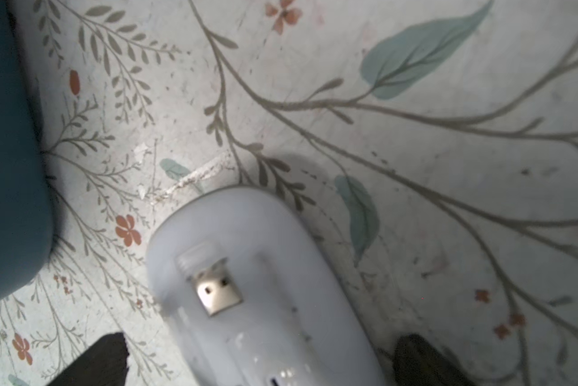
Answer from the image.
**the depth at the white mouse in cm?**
Roughly 8.7cm.

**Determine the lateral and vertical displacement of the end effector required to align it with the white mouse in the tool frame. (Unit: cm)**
Left 0.2cm, up 1.7cm.

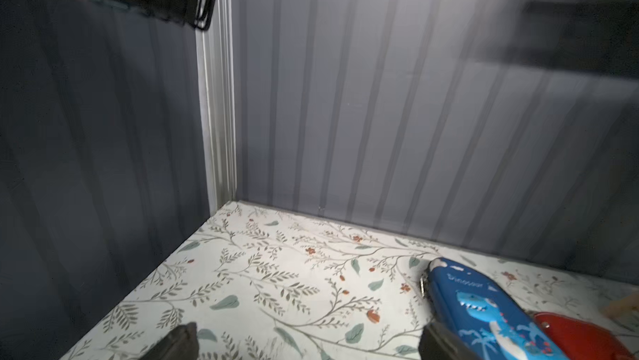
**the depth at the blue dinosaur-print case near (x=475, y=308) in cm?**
Roughly 25.7cm.

